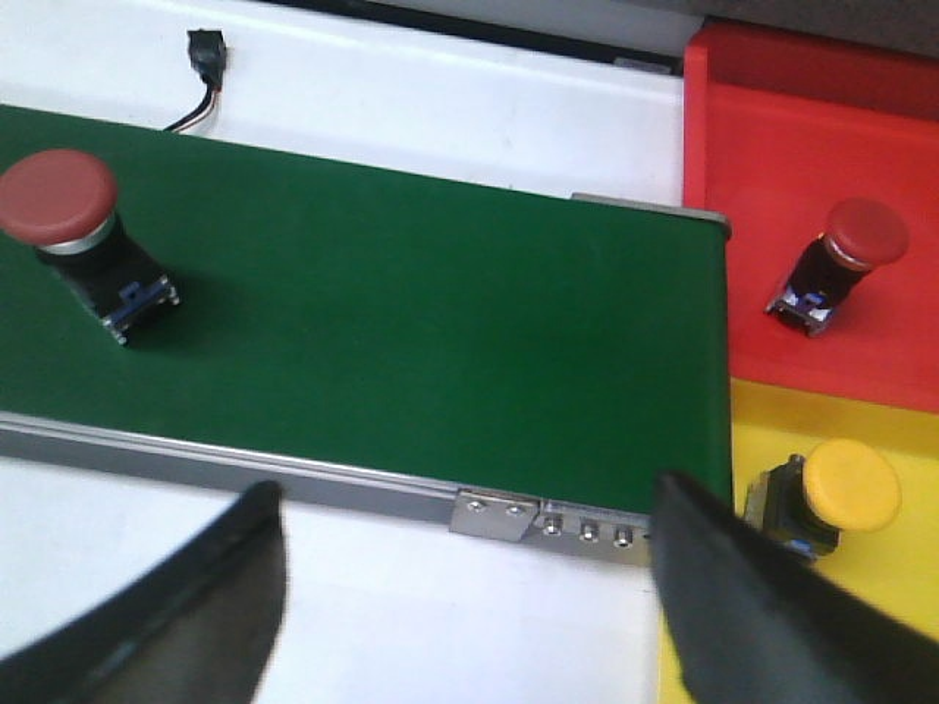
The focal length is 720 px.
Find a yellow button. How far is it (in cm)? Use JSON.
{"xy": [853, 484], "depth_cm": 28.9}
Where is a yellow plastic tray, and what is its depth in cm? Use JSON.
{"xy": [888, 568], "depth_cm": 35.0}
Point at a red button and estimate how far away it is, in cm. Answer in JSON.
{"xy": [56, 191], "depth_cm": 23.6}
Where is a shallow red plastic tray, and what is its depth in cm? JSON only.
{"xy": [803, 123], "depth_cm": 48.5}
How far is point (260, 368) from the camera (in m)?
0.303
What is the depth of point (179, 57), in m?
0.463
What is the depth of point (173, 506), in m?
0.342
